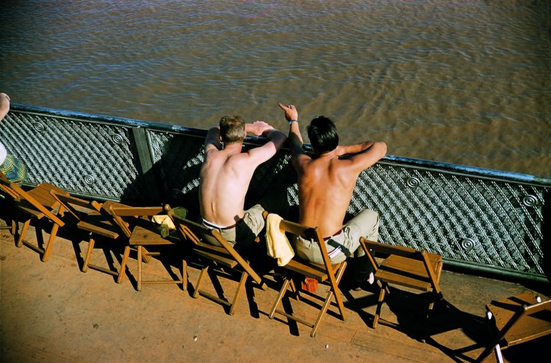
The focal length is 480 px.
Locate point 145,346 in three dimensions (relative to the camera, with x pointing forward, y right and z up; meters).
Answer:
(3.97, -1.07, -1.36)

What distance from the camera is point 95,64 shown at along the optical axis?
1269 centimetres

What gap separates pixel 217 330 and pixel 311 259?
1.01 meters

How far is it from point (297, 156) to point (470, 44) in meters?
8.97

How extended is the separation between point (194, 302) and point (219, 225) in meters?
0.76

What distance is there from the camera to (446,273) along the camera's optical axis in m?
4.51

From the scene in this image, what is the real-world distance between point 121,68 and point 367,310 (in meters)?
10.2

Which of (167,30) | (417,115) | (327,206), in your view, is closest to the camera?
(327,206)

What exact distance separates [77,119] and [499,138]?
22.5 ft

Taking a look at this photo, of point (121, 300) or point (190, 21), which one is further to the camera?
point (190, 21)

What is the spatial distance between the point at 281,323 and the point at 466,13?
11613 mm

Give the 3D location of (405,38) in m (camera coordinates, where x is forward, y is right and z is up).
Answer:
(11.88, 3.19, 3.52)

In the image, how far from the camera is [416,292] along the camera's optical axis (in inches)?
169

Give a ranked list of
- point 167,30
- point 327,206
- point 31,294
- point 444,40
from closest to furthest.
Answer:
point 327,206
point 31,294
point 444,40
point 167,30

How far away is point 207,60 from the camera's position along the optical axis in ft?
40.0

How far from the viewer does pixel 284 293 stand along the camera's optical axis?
411 centimetres

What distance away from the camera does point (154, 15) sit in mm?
15156

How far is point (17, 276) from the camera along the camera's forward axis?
4.83 meters

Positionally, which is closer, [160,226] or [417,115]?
[160,226]

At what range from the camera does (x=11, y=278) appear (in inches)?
189

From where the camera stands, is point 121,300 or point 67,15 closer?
point 121,300

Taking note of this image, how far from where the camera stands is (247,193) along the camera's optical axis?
500 centimetres

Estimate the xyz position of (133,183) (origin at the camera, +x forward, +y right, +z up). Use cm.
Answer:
(561, -165, -3)
